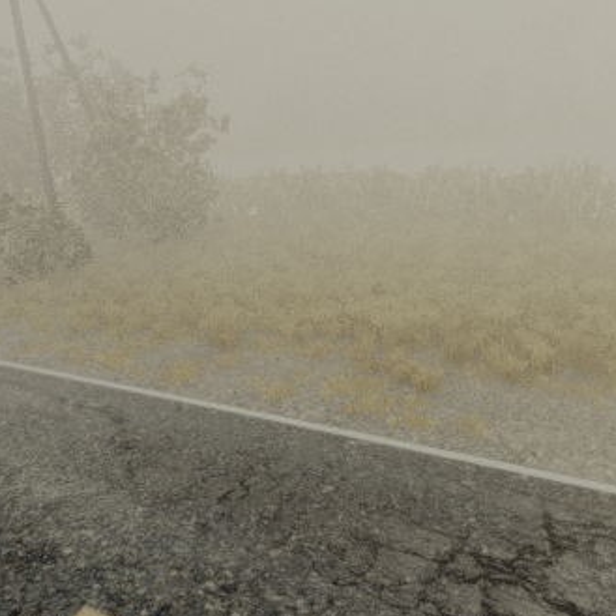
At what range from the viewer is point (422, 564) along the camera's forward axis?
551 centimetres

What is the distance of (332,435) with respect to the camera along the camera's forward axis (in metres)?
8.00

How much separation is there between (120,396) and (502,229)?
12.7m

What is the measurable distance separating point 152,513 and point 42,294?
11.1m

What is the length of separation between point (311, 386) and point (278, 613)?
15.7 feet

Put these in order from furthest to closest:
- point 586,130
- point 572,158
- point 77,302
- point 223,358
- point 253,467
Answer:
point 586,130 → point 572,158 → point 77,302 → point 223,358 → point 253,467

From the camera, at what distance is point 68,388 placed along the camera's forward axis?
34.5 feet

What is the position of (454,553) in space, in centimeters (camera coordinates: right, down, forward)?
(140, 231, 559)

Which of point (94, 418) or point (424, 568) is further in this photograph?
point (94, 418)

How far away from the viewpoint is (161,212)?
20.6 meters

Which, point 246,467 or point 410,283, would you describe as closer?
point 246,467

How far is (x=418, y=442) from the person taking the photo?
25.4 ft

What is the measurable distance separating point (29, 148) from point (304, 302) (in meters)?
18.4

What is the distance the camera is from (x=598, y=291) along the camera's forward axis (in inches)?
455

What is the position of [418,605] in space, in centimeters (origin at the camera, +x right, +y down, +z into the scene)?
(96, 252, 506)

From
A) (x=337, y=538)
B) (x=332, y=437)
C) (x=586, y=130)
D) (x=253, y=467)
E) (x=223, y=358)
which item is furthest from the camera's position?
(x=586, y=130)

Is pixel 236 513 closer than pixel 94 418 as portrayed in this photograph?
Yes

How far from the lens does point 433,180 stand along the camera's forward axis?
22594mm

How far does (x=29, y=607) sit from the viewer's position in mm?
5726

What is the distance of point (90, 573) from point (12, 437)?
12.2 feet

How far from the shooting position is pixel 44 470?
26.1ft
